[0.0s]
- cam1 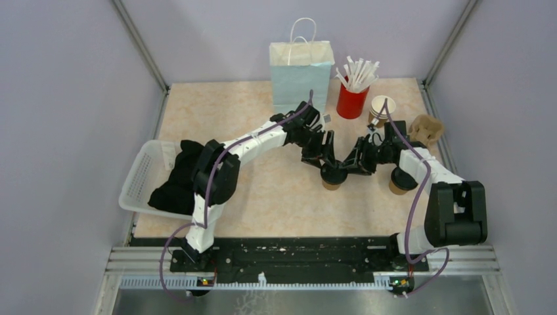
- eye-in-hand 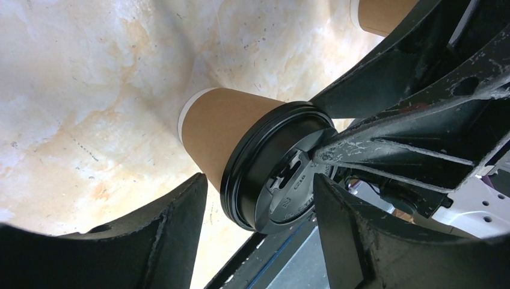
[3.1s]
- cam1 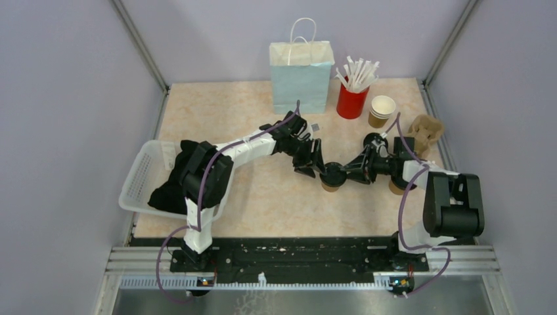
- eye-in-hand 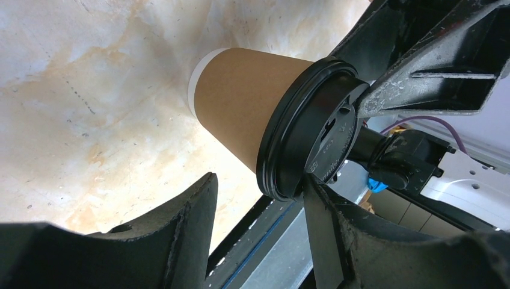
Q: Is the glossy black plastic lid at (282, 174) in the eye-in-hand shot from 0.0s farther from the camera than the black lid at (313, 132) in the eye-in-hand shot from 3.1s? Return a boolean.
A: True
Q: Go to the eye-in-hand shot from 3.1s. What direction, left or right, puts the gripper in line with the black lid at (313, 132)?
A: right
